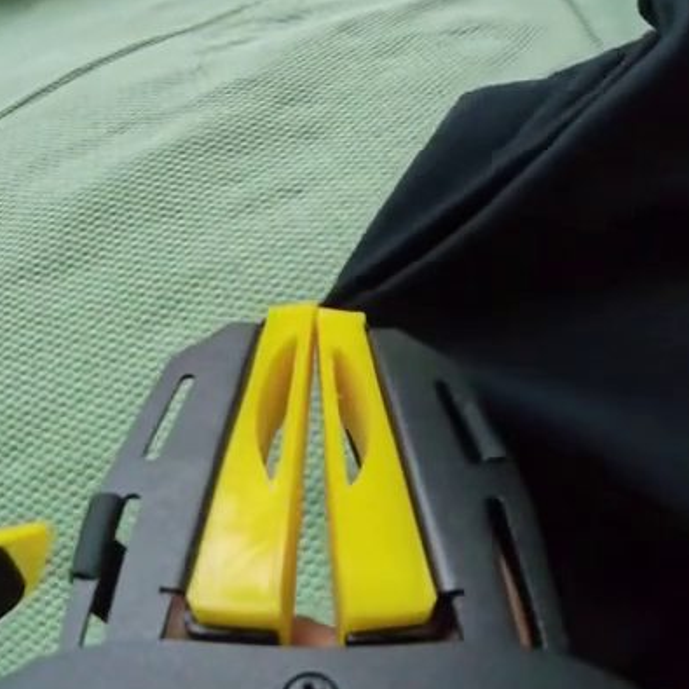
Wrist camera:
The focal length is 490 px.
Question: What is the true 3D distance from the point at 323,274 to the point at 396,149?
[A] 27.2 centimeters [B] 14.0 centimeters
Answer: B

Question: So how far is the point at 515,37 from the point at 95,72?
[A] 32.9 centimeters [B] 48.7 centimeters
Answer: B

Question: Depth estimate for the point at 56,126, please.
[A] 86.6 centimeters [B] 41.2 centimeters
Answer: B

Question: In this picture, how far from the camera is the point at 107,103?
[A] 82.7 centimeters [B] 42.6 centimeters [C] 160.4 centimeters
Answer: B

